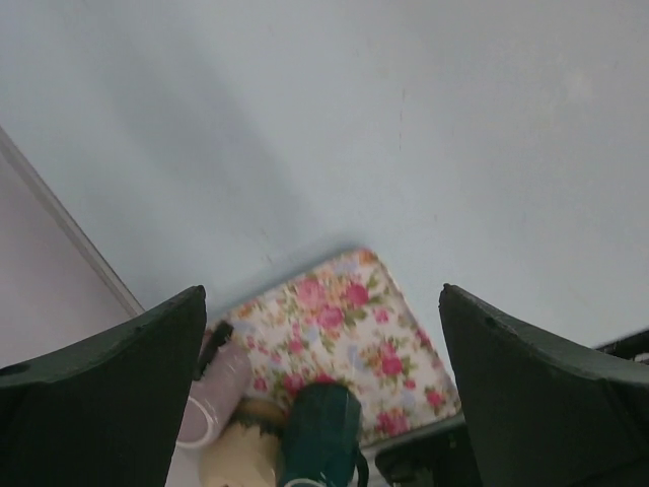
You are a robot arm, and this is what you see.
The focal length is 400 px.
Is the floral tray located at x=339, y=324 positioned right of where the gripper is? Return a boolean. true
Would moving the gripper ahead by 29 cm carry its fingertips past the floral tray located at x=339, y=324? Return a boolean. true
